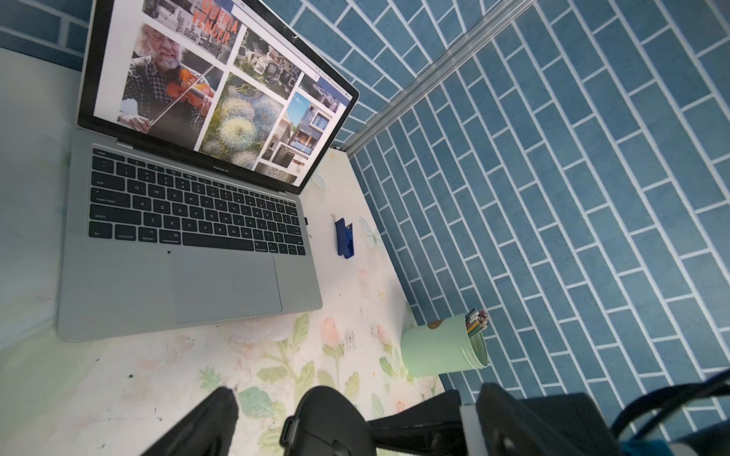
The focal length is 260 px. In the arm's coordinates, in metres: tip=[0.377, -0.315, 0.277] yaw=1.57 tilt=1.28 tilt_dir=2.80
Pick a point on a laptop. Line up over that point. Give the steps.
Laptop: at (214, 105)
Going straight down, the gripper lands at: (144, 428)
Error right in the picture ≈ -0.084 m (as if seen from straight overhead; perspective puts the point's pixel right of the landing spot)
Error up in the picture ≈ 0.317 m
Picture right, in the arm's axes = (cos(yaw), sin(yaw)) = (cos(1.57), sin(1.57)) = (0.001, 1.000)
Picture up, in the arm's axes = (-sin(yaw), cos(yaw)) = (-1.000, 0.001)
Move = error right × picture right + error up × picture up = -0.084 × (0.001, 1.000) + 0.317 × (-1.000, 0.001) = (-0.317, -0.084) m
Goal = tip + move = (0.377, -0.315) + (-0.317, -0.084) = (0.060, -0.399) m
Distance to move = √((-0.317)² + (-0.084)²) = 0.328 m
Lined up before the move (within 0.02 m)? 0.328 ≥ 0.02, so no
